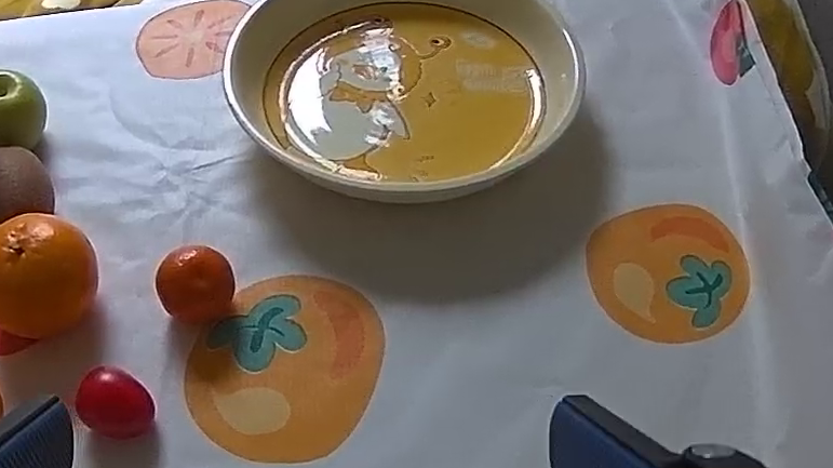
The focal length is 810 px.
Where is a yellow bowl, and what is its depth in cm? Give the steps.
Pixel: (555, 59)
Opposite edges: (223, 77), (585, 77)
Apparent size = 585 − 223 = 362 px
Actual size ≈ 20.0 cm
Distance from the camera = focal length × actual size ÷ apparent size = 810 × 20.0 ÷ 362 = 44.8 cm
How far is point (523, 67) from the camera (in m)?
0.463
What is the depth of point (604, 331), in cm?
36.0
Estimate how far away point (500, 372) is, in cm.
35.4
